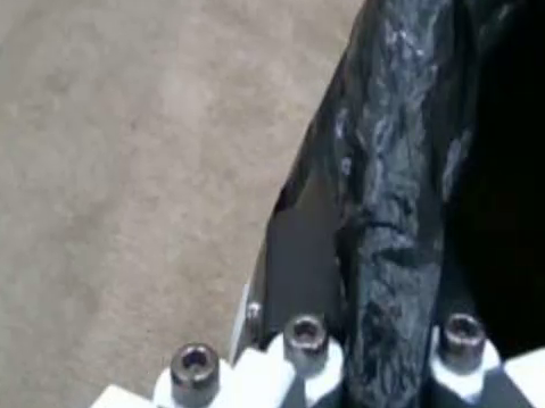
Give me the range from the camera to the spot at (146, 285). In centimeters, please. 54.5 centimeters.
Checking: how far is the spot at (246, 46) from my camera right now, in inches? 31.0 inches.
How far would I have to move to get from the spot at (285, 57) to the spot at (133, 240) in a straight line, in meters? 0.326 meters.
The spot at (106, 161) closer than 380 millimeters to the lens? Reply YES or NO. NO.
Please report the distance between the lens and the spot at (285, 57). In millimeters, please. 790 millimeters.
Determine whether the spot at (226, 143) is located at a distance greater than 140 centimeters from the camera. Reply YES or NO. NO.
